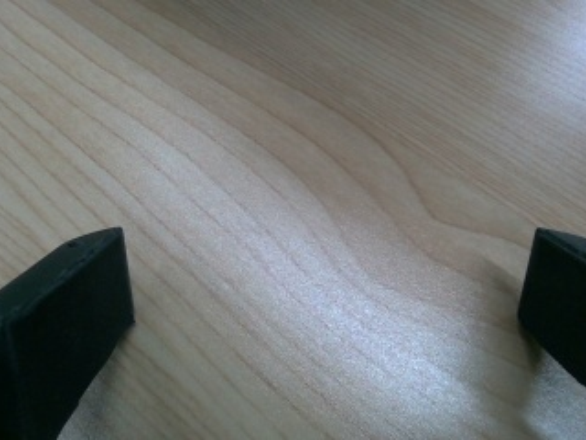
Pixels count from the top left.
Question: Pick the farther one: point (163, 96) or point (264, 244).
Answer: Point (163, 96)

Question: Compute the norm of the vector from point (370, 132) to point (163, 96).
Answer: 0.068 meters

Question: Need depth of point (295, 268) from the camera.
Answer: 0.105 meters

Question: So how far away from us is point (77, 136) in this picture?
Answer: 0.122 meters

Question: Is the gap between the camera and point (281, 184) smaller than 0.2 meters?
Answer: Yes

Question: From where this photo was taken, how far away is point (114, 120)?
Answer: 0.125 meters

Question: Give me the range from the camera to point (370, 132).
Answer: 0.124 meters

